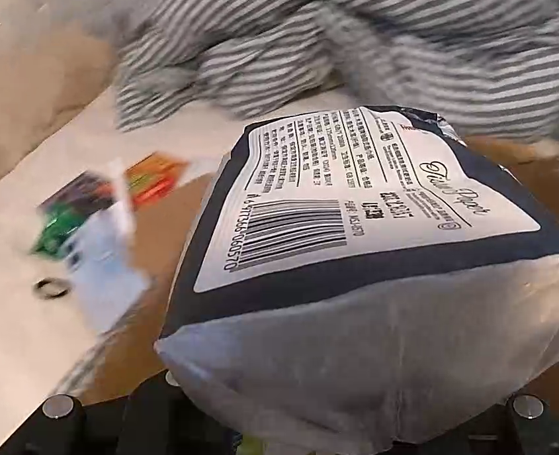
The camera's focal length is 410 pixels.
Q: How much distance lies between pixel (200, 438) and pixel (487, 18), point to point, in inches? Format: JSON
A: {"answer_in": 23.2}
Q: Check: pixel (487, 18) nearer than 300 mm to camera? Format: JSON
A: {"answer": false}
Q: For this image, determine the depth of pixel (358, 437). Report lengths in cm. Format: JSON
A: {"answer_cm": 6.5}
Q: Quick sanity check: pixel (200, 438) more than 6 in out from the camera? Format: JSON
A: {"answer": false}
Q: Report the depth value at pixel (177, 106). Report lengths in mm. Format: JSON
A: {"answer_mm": 757}
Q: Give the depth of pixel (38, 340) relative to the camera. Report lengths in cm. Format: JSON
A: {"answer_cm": 36.6}
